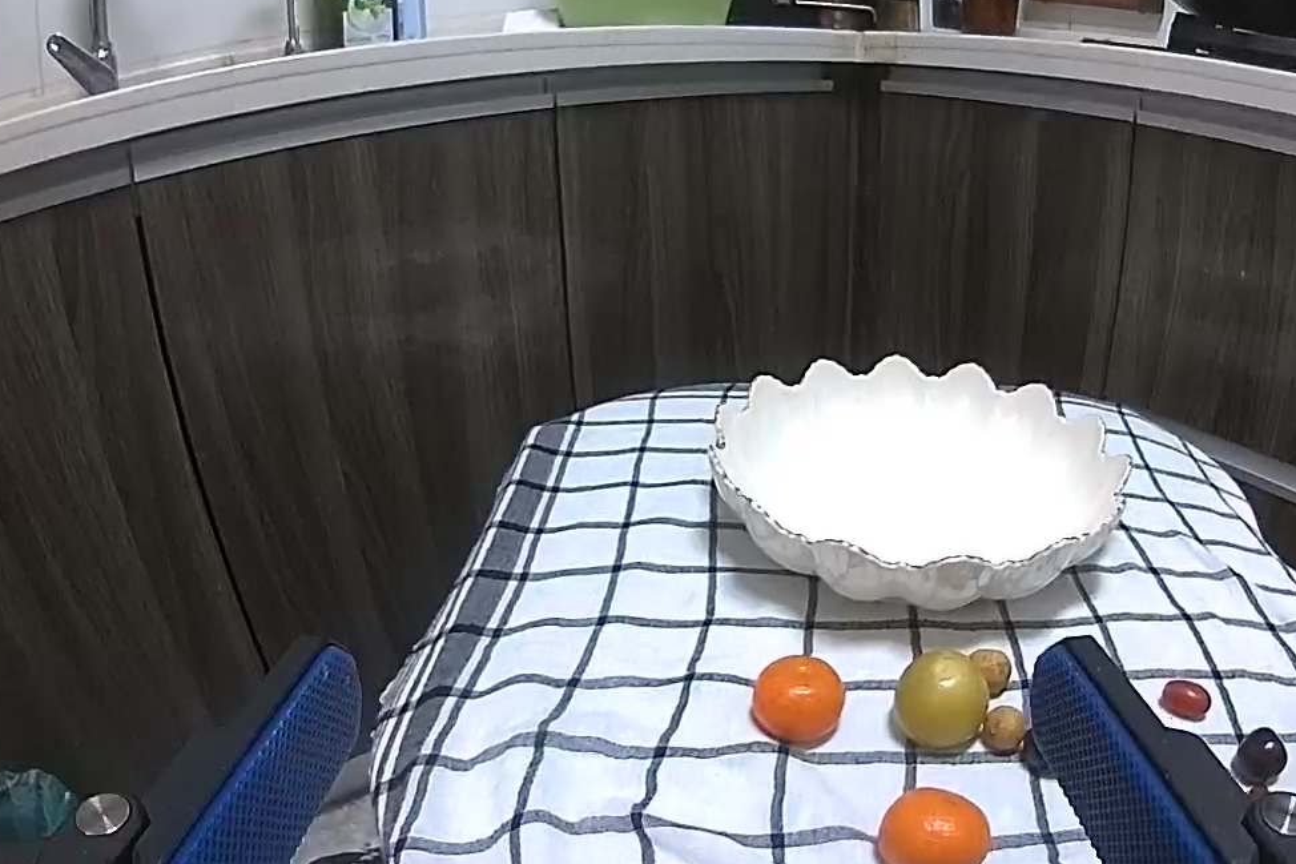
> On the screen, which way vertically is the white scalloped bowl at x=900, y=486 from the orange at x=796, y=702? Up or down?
Up.
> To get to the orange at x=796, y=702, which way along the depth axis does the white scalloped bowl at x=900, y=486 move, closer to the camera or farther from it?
Closer.
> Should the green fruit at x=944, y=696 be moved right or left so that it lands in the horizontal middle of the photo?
Left.
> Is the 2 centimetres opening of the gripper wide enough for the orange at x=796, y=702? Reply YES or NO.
NO.
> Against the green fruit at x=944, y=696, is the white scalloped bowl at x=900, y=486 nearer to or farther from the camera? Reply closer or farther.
Farther.
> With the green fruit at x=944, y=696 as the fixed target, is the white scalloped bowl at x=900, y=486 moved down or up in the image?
Down.
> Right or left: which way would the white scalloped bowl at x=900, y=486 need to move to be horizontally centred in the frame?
Left.
